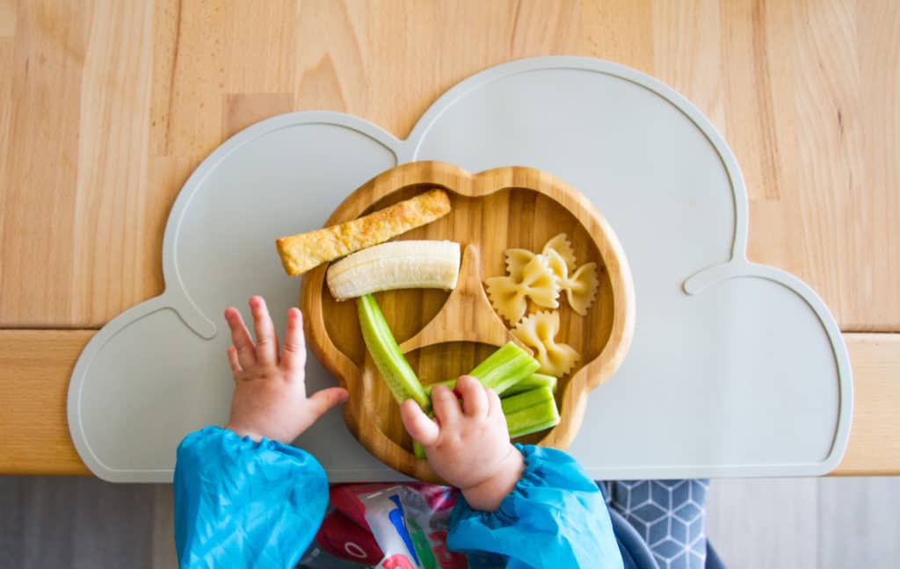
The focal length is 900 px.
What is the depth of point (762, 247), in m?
0.576
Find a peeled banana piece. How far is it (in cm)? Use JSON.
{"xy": [395, 268], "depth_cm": 51.9}
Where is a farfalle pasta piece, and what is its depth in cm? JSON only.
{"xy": [525, 290], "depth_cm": 52.5}
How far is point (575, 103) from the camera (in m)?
0.577
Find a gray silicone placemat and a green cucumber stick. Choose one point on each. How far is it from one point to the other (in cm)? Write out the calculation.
Gray silicone placemat: pixel (549, 117), depth ≈ 57.4 cm
Green cucumber stick: pixel (499, 370), depth ≈ 50.7 cm
Offset in the image plane ≈ 15.9 cm
Depth offset = 57.4 - 50.7 = 6.7 cm
Total distance = √(offset in the image plane² + depth offset²) = √(15.9² + 6.7²) = 17.3 cm
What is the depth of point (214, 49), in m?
0.587
